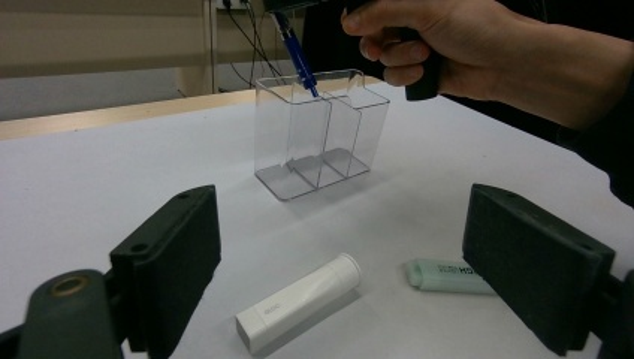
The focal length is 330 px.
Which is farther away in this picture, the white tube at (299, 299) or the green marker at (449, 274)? The green marker
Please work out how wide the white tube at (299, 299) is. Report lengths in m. 0.022 metres
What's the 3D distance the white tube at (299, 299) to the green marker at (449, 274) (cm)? 12.0 centimetres
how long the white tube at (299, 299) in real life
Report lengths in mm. 88 millimetres
